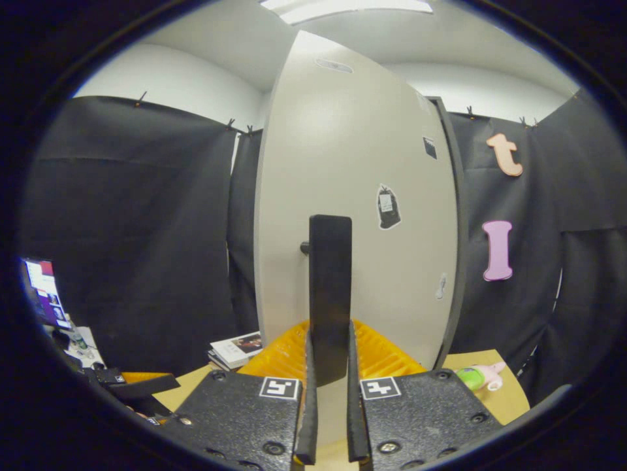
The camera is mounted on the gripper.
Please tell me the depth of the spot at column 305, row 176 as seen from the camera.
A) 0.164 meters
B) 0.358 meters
A) 0.164 meters

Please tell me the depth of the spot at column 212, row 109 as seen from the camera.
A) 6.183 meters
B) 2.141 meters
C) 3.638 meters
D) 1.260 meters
D) 1.260 meters

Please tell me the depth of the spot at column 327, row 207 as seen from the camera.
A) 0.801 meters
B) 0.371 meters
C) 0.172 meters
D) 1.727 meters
C) 0.172 meters

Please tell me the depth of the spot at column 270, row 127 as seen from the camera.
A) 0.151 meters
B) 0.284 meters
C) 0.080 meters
A) 0.151 meters

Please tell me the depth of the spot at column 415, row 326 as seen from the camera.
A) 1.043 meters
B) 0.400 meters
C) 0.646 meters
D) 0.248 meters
D) 0.248 meters

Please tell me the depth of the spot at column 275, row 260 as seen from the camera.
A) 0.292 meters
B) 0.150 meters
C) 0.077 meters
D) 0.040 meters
B) 0.150 meters

